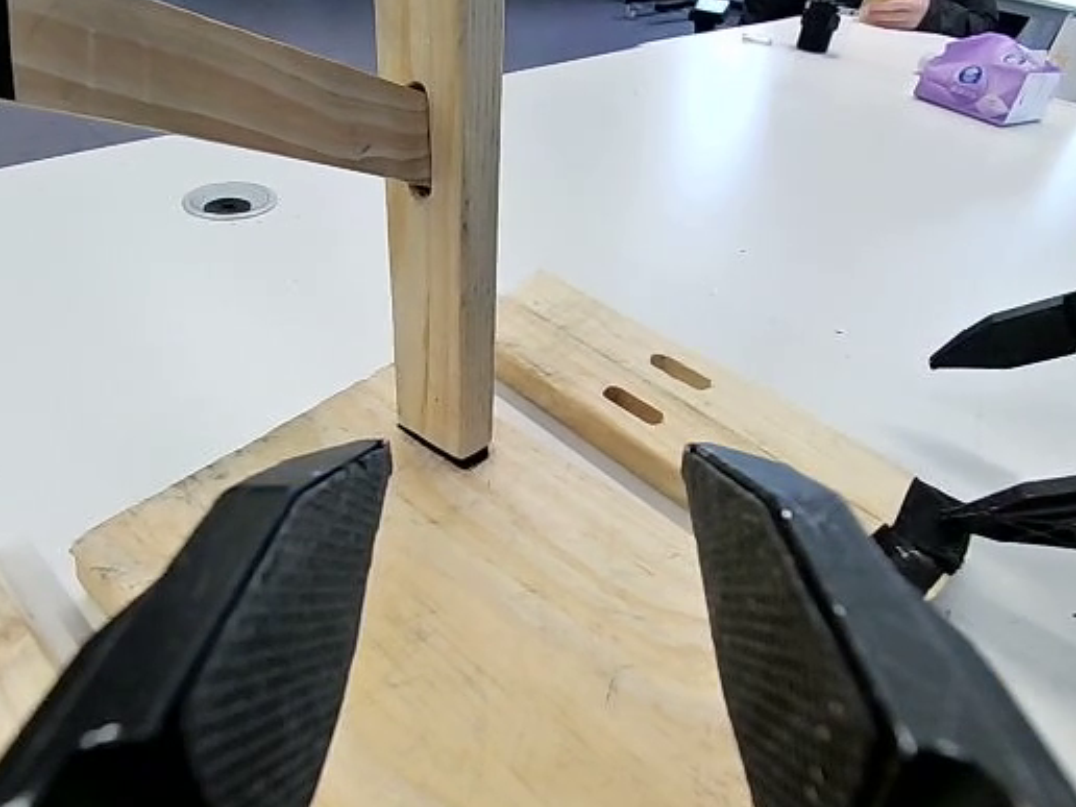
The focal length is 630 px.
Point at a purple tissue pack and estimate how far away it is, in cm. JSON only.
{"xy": [991, 76], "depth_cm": 70.1}
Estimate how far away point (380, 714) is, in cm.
16.6
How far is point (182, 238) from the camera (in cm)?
40.0
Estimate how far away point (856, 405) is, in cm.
32.8
